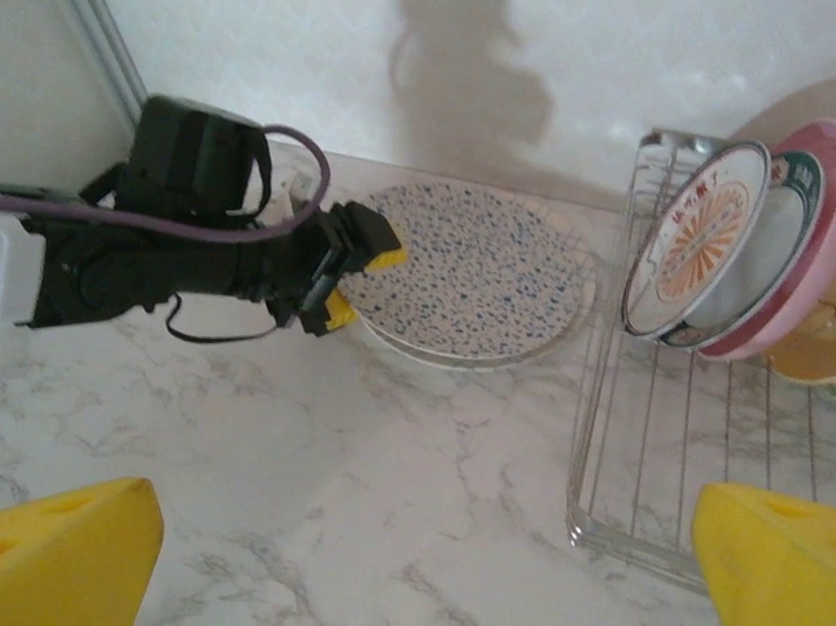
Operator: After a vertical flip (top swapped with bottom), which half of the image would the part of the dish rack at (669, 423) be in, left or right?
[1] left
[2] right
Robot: 2
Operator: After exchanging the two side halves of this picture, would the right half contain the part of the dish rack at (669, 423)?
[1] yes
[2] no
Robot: 2
